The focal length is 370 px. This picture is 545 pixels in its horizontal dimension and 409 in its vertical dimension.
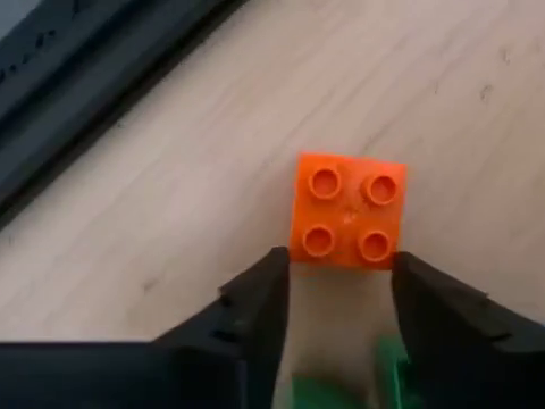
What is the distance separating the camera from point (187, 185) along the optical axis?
4.90 inches

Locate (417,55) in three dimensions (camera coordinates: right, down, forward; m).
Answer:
(0.051, -0.052, 0.124)

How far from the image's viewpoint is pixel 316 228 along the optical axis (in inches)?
3.97

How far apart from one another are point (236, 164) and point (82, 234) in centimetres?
5.5

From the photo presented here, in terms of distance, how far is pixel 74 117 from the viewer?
0.112 m

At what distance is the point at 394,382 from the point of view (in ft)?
0.343

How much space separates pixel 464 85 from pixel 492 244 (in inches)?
2.25

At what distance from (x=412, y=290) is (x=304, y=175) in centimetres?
4.2

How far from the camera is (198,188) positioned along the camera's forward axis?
124 millimetres

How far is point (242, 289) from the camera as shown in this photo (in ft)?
0.260

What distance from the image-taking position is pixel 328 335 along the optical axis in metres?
0.123

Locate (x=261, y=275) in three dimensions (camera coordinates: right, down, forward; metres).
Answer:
(-0.002, 0.017, 0.086)

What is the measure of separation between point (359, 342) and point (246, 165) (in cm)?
7.1

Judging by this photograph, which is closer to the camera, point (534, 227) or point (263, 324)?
point (263, 324)

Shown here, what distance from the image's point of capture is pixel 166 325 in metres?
0.124

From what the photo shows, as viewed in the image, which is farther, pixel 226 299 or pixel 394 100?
pixel 394 100

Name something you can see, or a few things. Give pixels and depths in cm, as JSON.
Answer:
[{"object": "orange four-stud block", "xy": [350, 210], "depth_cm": 10.2}, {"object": "black frame rail", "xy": [47, 102], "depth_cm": 11.3}]
